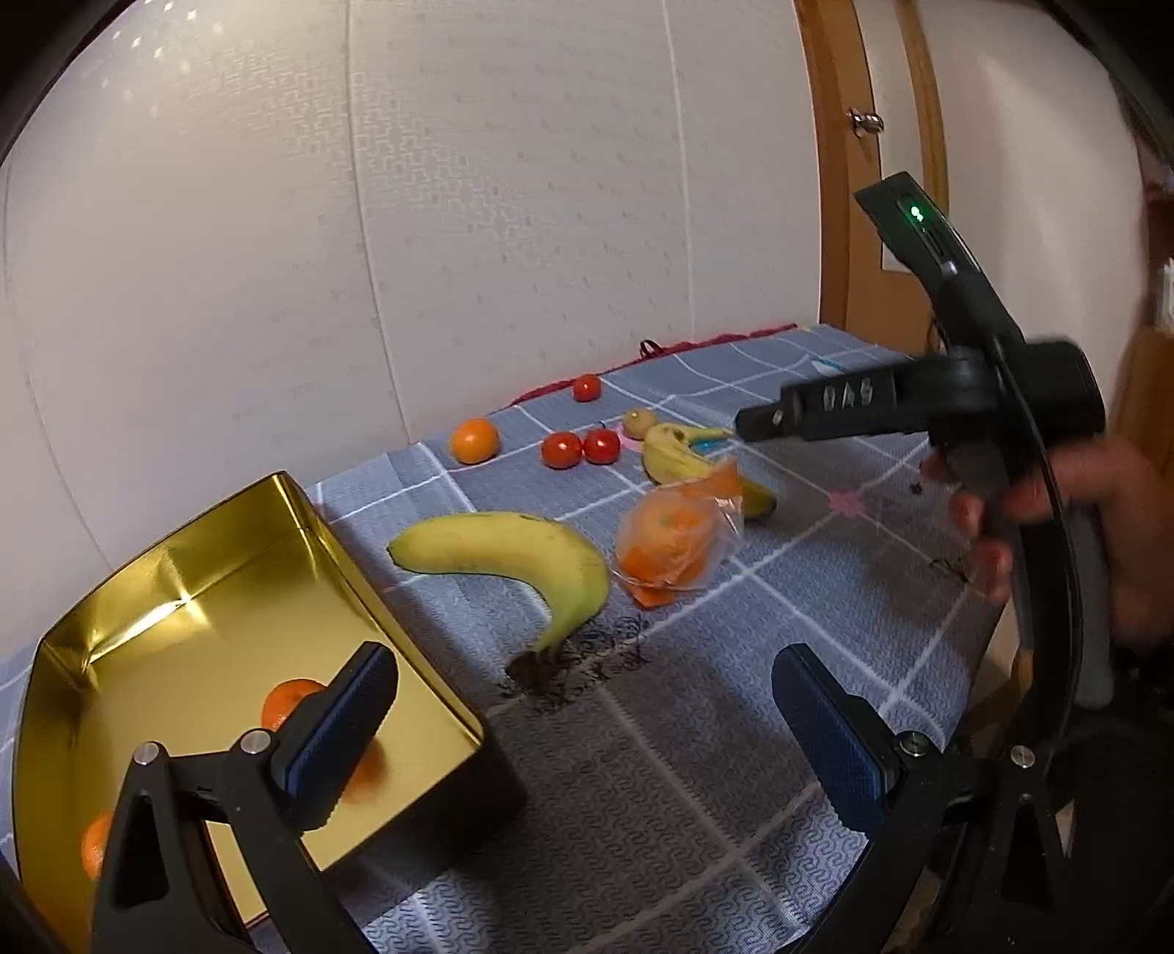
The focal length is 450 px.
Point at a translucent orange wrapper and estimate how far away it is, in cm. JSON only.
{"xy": [679, 534], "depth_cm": 19.7}
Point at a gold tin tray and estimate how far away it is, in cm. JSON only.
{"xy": [250, 597], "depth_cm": 23.9}
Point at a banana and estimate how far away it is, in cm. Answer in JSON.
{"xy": [527, 548], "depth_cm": 22.6}
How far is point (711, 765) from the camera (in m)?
0.15
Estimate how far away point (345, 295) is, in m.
0.34
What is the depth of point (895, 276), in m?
0.88
